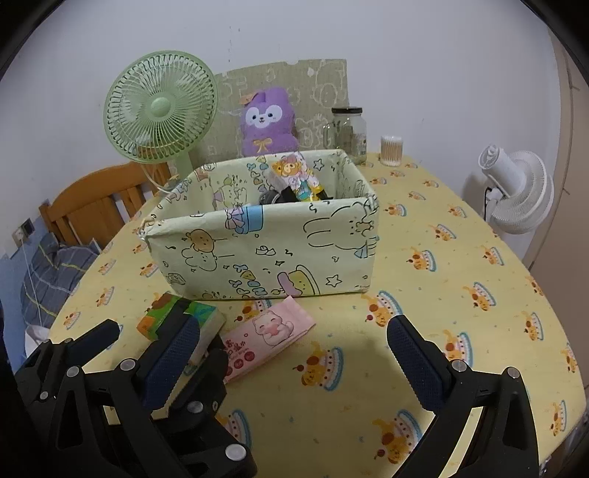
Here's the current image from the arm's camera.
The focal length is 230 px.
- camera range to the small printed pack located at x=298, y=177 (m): 0.233
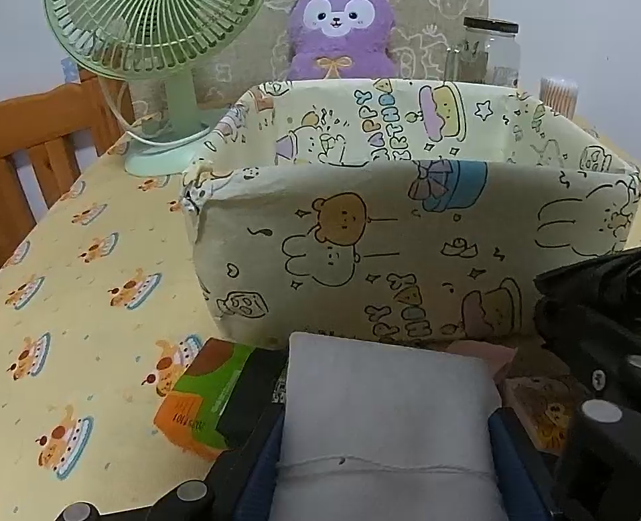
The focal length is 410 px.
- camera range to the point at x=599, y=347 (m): 0.086
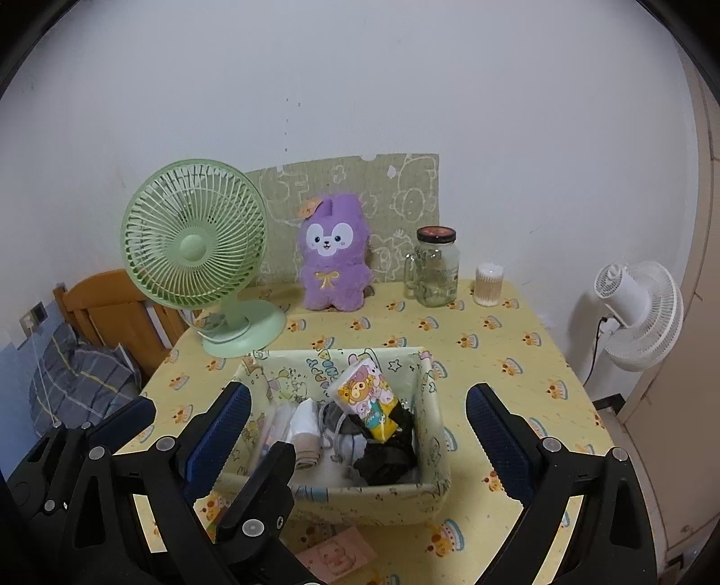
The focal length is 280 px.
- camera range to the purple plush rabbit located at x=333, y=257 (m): 0.484
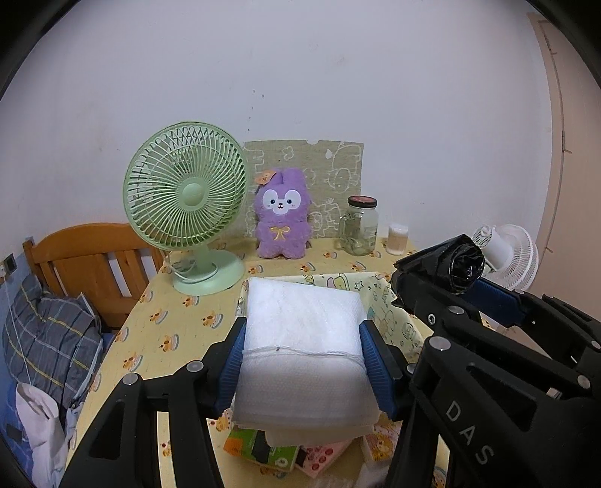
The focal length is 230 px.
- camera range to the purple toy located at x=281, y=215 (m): 0.518
